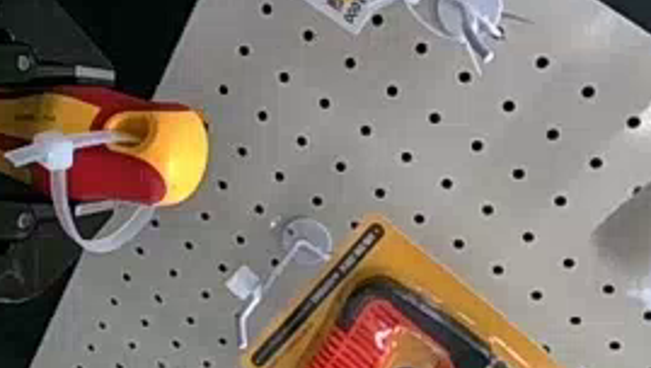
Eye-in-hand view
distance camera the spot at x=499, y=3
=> 0.266 m
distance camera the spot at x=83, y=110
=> 0.119 m
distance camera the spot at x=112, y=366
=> 0.444 m
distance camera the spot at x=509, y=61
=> 0.279 m
